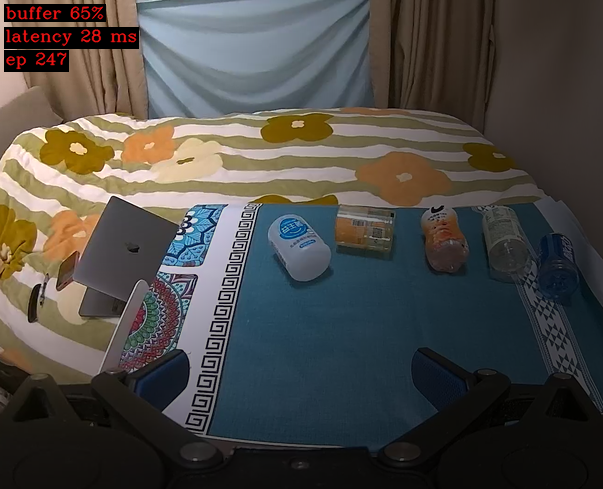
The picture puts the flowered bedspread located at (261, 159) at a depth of one hundred eleven centimetres.
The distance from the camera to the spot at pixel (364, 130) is one hundred twenty-two centimetres.
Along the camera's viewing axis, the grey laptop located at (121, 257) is seventy centimetres out.
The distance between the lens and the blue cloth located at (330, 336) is forty centimetres.
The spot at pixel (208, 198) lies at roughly ninety-eight centimetres from the camera.
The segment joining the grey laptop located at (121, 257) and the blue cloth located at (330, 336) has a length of fifty-four centimetres.
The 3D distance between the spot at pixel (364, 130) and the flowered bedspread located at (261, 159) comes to forty-one centimetres.
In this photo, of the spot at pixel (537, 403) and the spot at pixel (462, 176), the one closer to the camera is the spot at pixel (537, 403).
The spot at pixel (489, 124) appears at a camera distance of one hundred forty-three centimetres.
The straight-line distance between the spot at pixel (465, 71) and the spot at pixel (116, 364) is one hundred seventy-eight centimetres.
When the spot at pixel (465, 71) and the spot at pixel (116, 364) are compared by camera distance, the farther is the spot at pixel (465, 71).
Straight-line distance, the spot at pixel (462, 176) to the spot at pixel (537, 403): one hundred six centimetres.
